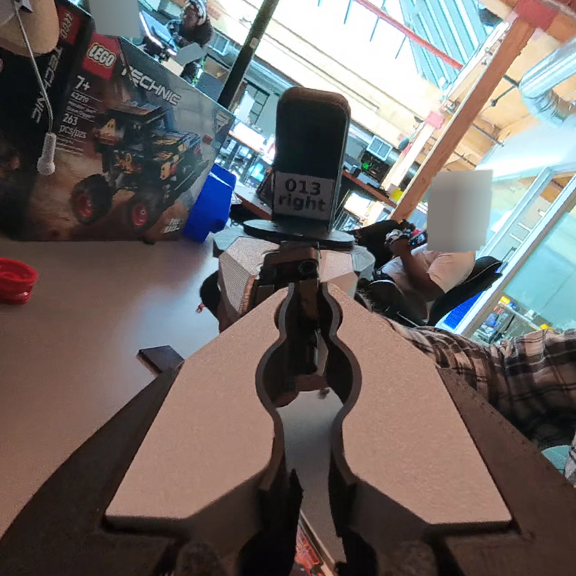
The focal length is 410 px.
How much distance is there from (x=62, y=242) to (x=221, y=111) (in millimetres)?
256

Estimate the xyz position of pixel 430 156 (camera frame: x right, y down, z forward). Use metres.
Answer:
(1.338, -1.189, 3.908)

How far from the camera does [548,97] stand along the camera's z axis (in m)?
4.060

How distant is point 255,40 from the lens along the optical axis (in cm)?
152.1

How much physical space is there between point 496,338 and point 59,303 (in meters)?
4.935

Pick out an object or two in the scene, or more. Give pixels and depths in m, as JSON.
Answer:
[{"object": "red wheel", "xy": [7, 279], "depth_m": 0.292}]

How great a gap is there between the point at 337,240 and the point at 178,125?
318mm

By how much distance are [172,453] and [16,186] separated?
378 millimetres

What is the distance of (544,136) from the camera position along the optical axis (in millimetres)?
4950

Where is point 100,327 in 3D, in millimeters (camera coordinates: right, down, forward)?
(-145, 33, 327)

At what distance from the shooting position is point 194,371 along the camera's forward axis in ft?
0.309

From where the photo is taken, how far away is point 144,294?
41.8cm

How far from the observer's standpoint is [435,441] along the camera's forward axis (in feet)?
0.239

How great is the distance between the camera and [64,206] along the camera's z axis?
40.8 centimetres

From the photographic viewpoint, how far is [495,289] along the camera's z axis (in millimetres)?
4246
